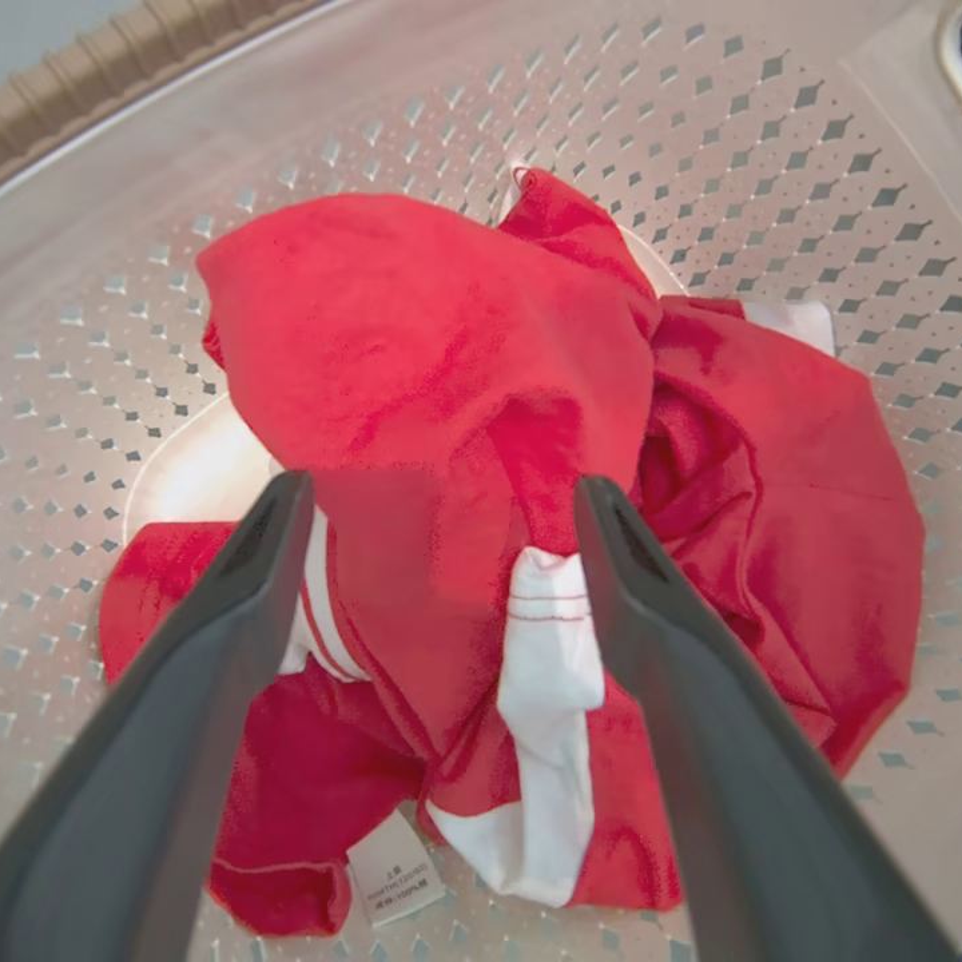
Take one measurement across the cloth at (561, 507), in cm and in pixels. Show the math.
Physical size: about 22.1 cm
Edges: (557, 180), (568, 902)
Size in pixels = sqrt((568 - 557)^2 + (902 - 180)^2) = 722 px
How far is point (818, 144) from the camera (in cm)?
18.8
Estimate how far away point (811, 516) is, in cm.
18.5
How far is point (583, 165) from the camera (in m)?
0.23
